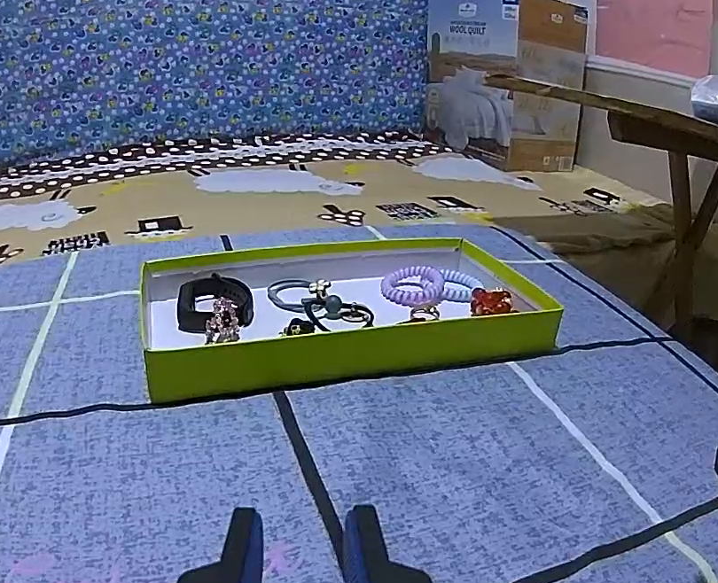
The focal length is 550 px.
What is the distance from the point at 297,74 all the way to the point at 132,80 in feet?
1.541

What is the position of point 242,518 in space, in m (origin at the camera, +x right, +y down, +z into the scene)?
(-0.024, 0.048, 0.107)

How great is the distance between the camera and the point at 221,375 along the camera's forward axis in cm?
29.1

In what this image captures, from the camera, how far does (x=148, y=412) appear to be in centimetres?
27.5

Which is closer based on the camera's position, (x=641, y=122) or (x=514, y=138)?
(x=641, y=122)

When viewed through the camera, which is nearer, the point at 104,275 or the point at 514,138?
the point at 104,275

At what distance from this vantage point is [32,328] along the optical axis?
35.9cm

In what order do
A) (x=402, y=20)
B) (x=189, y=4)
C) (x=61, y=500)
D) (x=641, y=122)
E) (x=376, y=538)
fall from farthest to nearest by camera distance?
(x=402, y=20), (x=189, y=4), (x=641, y=122), (x=61, y=500), (x=376, y=538)

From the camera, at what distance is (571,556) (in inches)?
7.93

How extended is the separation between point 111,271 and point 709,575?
1.639 ft

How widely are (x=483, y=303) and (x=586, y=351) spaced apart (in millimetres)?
85

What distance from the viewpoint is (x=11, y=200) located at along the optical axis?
1002 millimetres

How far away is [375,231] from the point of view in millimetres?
584

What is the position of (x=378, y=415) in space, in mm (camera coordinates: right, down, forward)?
(11, 66, 287)

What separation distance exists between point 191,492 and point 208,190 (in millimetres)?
895

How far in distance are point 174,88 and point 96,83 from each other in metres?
0.217

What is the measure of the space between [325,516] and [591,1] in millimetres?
1781

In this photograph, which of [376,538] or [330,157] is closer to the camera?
[376,538]

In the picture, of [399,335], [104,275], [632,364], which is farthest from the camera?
[104,275]

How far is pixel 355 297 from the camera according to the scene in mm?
428

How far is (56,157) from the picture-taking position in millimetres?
1303

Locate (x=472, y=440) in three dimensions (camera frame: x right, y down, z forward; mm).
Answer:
(61, 77, 276)

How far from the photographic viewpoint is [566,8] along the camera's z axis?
131.2 centimetres
